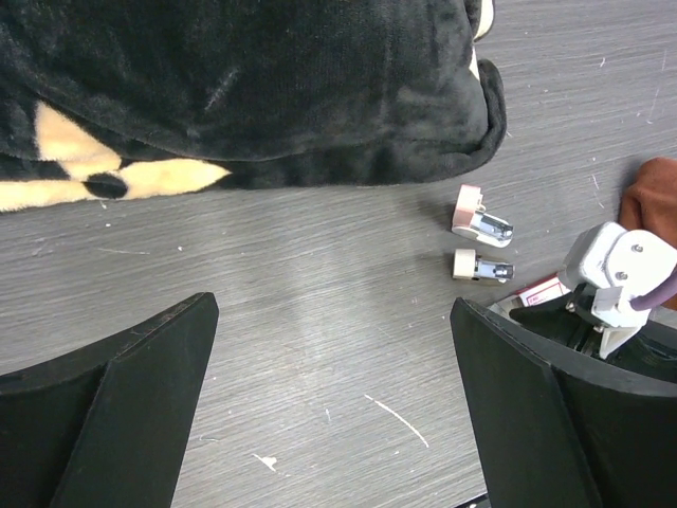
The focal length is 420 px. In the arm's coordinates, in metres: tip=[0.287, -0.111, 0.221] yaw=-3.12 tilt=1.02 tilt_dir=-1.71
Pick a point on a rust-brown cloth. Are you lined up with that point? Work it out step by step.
Rust-brown cloth: pixel (650, 200)
Spot straight below the gripper: (270, 301)
Error right in the picture ≈ 0.383 m
Error up in the picture ≈ 0.108 m
Picture right, in the arm's axes = (cos(yaw), sin(yaw)) = (cos(-3.12), sin(-3.12)) = (-1.000, -0.022)
Picture up, in the arm's axes = (-sin(yaw), cos(yaw)) = (0.022, -1.000)
Move = error right · picture right + error up · picture up = 0.383 · (-1.000, -0.022) + 0.108 · (0.022, -1.000) = (-0.381, -0.116) m
New position = tip + move = (0.287, -0.111) + (-0.381, -0.116) = (-0.094, -0.227) m
Distance to move = √((-0.381)² + (-0.116)²) = 0.398 m
Lined up (within 0.02 m)? 0.398 ≥ 0.02, so no
